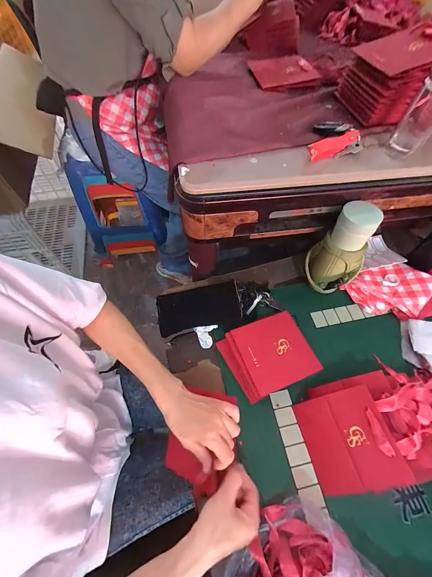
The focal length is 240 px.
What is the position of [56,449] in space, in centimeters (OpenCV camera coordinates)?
(-17.5, 17.6, 26.8)

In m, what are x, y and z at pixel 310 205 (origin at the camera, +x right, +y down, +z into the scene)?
(0.176, -0.155, 0.453)

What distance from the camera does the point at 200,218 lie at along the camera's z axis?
444 mm

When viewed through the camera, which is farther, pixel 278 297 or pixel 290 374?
pixel 278 297

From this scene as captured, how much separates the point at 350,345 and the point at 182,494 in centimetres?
44.2

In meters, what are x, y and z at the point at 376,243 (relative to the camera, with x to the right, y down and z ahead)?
(0.437, -0.124, 0.665)

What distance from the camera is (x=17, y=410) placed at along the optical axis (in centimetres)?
22.5

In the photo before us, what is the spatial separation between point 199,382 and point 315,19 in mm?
1110

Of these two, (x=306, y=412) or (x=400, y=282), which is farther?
(x=400, y=282)

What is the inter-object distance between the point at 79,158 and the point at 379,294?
985mm

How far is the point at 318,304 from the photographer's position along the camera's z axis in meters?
0.583

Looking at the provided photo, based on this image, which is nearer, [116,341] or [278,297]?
[116,341]

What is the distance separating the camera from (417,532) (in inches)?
15.07

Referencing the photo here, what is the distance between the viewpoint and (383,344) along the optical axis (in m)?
0.531

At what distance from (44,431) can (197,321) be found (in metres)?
0.332

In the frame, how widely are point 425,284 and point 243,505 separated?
59.4 centimetres

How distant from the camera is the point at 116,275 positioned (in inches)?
47.72

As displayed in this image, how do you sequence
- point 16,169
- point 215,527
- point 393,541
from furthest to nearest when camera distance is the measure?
point 16,169
point 393,541
point 215,527

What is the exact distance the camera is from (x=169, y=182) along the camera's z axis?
452 millimetres

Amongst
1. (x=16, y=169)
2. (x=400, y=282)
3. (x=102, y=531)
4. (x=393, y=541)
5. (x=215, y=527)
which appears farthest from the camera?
(x=16, y=169)

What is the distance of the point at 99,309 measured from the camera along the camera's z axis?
394mm

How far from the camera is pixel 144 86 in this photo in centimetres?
62.1

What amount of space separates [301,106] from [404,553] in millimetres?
806
